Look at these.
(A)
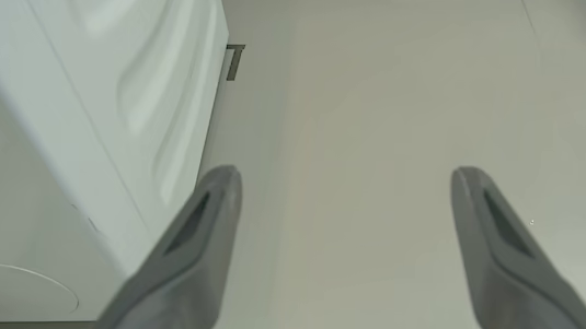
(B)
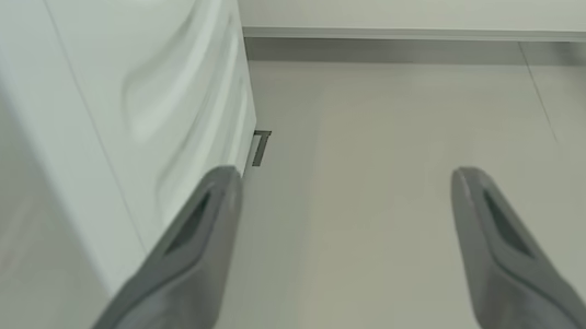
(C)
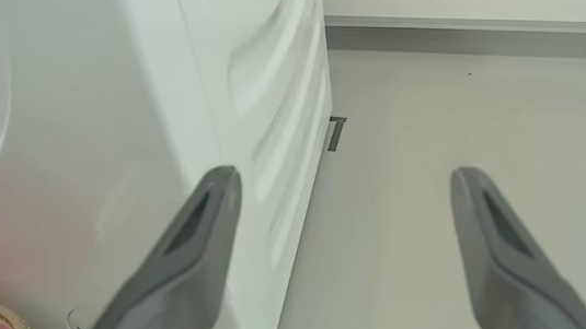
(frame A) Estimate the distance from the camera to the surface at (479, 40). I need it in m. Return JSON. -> {"answer_m": 0.798}
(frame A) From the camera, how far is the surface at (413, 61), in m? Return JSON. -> {"answer_m": 0.776}
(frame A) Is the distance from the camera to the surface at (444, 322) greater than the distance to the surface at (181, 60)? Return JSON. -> {"answer": false}
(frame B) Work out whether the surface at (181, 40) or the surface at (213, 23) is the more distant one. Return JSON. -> {"answer": "surface at (213, 23)"}
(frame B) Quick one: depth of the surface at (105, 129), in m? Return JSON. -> {"answer_m": 0.359}
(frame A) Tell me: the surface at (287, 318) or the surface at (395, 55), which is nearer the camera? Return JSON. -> {"answer": "surface at (287, 318)"}
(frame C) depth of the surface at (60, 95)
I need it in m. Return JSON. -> {"answer_m": 0.312}
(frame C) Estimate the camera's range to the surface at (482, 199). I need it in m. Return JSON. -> {"answer_m": 0.104}
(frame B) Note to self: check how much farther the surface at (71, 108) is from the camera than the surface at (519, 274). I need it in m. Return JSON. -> {"answer_m": 0.236}
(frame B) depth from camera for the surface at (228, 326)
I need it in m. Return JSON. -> {"answer_m": 0.600}
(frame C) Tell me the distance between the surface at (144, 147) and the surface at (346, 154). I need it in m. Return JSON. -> {"answer_m": 0.510}
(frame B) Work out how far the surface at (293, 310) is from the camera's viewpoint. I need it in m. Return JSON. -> {"answer_m": 0.609}
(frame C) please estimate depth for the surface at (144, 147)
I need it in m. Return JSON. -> {"answer_m": 0.327}
